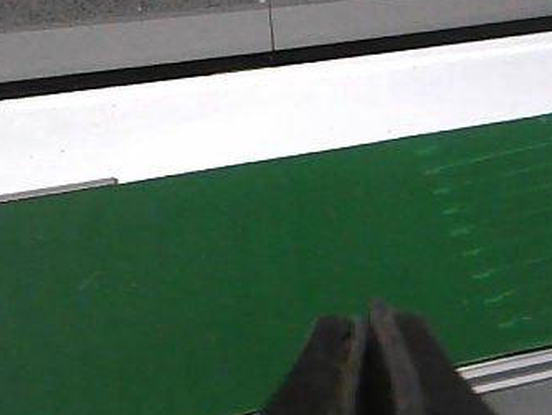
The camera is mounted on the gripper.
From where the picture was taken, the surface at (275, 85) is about 596 millimetres away.
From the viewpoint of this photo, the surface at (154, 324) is 363 millimetres away.
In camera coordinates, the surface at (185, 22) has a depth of 585 millimetres.
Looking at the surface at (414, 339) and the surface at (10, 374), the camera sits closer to the surface at (414, 339).
